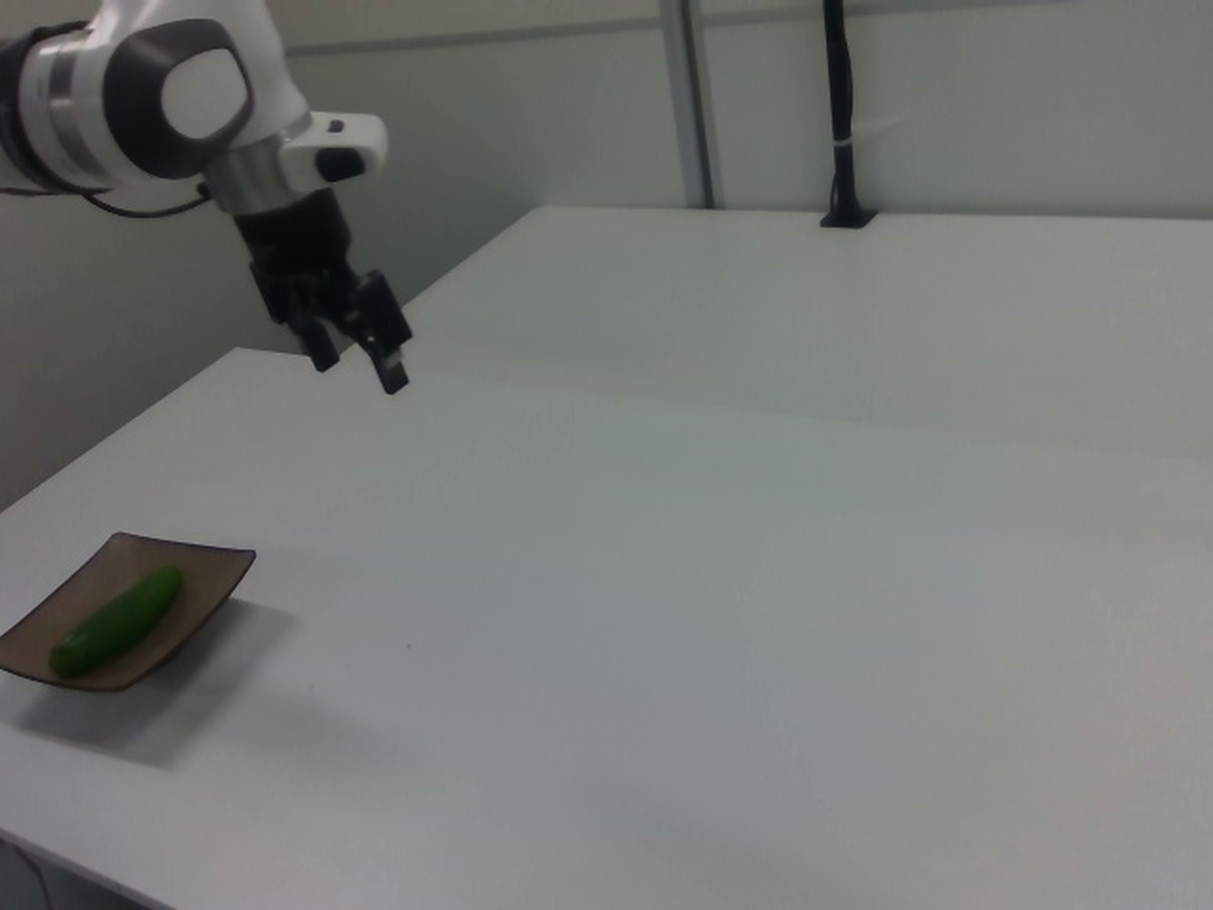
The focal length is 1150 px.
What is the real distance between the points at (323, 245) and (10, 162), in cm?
20.7
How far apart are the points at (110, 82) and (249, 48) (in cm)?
11.2
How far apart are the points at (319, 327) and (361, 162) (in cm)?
18.9
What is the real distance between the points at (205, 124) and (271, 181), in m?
0.09
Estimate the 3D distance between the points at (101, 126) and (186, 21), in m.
0.09
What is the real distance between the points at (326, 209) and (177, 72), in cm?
16.8
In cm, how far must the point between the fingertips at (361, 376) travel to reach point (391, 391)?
5.0
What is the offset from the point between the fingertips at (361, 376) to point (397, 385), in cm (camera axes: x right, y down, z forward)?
3.7, 1.0, -4.1
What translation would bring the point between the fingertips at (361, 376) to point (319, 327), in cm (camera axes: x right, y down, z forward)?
-3.7, -4.1, 1.0
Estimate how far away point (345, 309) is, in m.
0.88
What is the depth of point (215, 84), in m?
0.71
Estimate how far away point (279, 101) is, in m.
0.79
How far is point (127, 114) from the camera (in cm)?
67.6
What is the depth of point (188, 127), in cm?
69.9
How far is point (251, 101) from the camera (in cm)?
74.9
